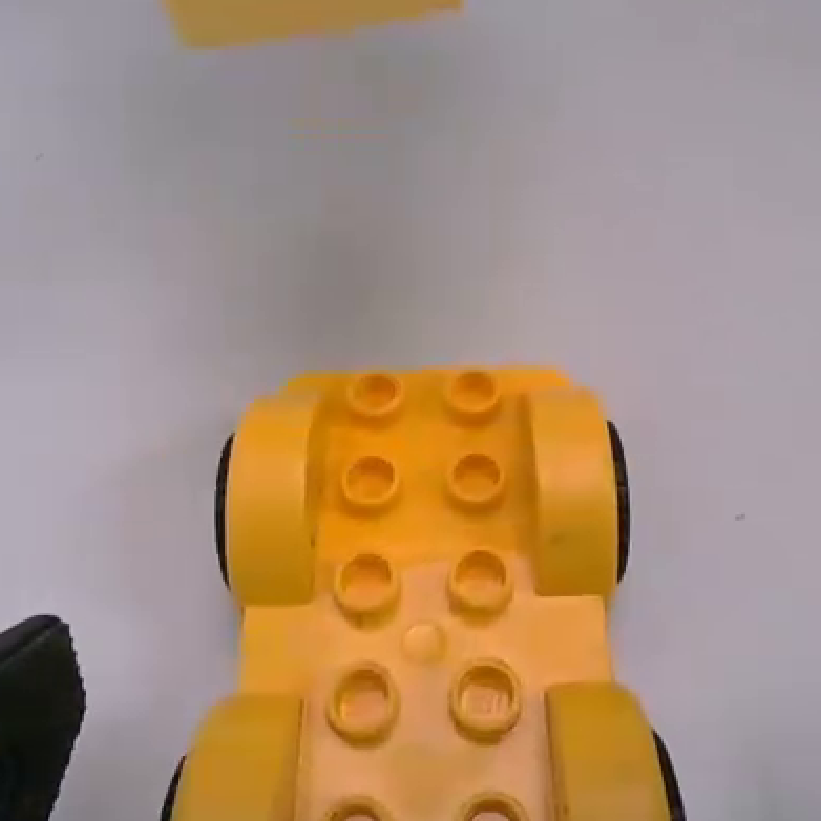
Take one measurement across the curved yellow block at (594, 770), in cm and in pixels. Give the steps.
True span ≈ 1.2 cm
Edge pixels: (553, 774), (658, 766)
Span in pixels = sqrt((658 - 553)^2 + (774 - 766)^2) = 105 px
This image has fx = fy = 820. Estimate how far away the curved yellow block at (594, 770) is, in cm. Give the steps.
Depth = focal length * true span / span in pixels = 820 * 1.2 / 105 = 9.4 cm
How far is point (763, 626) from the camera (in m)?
0.14
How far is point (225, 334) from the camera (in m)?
0.17
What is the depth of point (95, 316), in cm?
17.8
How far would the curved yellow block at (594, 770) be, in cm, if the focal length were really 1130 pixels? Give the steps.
Depth = focal length * true span / span in pixels = 1130 * 1.2 / 105 = 12.9 cm
